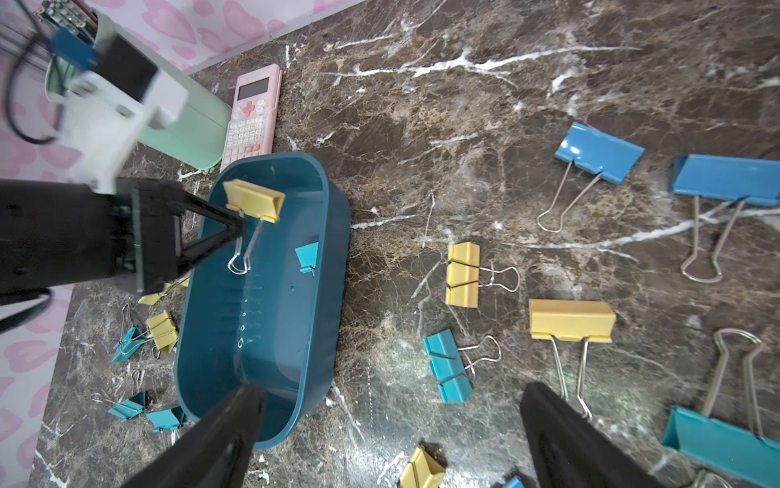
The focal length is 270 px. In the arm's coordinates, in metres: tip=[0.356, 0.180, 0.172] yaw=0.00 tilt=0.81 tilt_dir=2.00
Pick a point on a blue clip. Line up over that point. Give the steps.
Blue clip: at (456, 390)
Going straight down, the gripper lands at: (458, 355)
Error right in the picture ~ -0.001 m
Error up in the picture ~ -0.024 m
Picture right, in the arm's axes = (cos(yaw), sin(yaw)) = (cos(0.00), sin(0.00)) = (1.000, 0.000)
Picture up, in the arm's axes = (-sin(yaw), cos(yaw)) = (0.000, 1.000)
Move = error right * picture right + error up * picture up = -0.001 * (1.000, 0.000) + (-0.024) * (0.000, 1.000) = (-0.001, -0.024) m
New position = tip + move = (0.356, 0.180) + (-0.001, -0.024) = (0.355, 0.156) m
Distance to move = sqrt((-0.001)**2 + (-0.024)**2) = 0.024 m
Lined up to begin with (within 0.02 m)? 0.024 >= 0.02, so no
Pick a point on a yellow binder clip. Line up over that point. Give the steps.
Yellow binder clip: at (562, 319)
Going straight down, the gripper lands at: (458, 355)
Error right in the picture ~ 0.077 m
Error up in the picture ~ 0.027 m
Picture right, in the arm's axes = (cos(yaw), sin(yaw)) = (cos(0.00), sin(0.00)) = (1.000, 0.000)
Picture up, in the arm's axes = (-sin(yaw), cos(yaw)) = (0.000, 1.000)
Move = error right * picture right + error up * picture up = 0.077 * (1.000, 0.000) + 0.027 * (0.000, 1.000) = (0.077, 0.027) m
New position = tip + move = (0.356, 0.180) + (0.077, 0.027) = (0.433, 0.207) m
Distance to move = sqrt(0.077**2 + 0.027**2) = 0.082 m
Lined up to begin with (within 0.02 m)? 0.082 >= 0.02, so no
